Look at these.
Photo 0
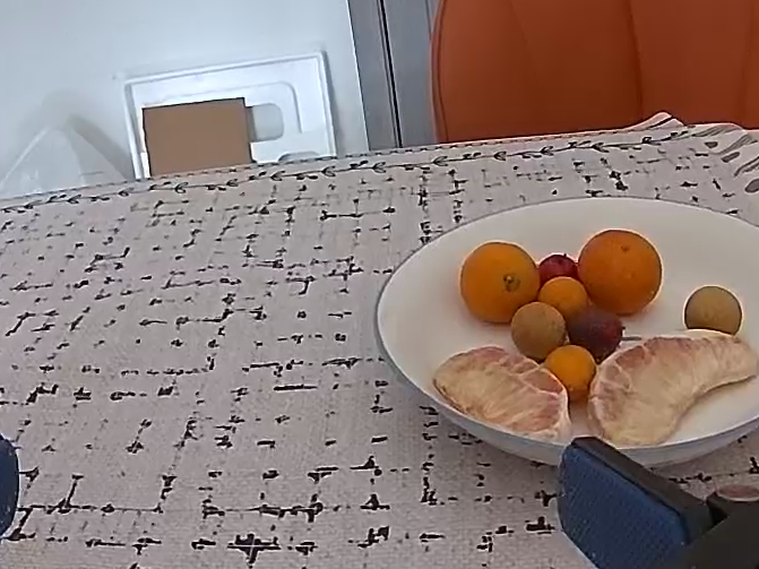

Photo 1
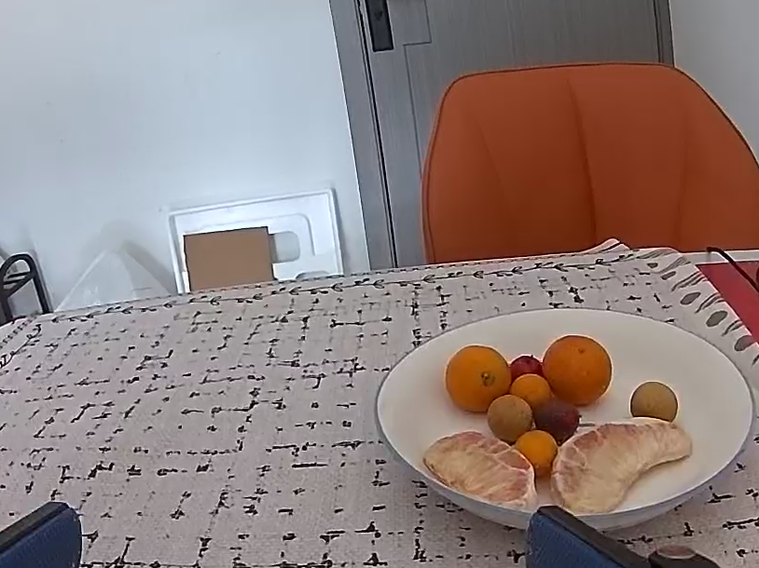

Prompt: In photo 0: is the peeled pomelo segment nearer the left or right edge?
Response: Right

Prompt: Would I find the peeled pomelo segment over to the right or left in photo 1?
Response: Right

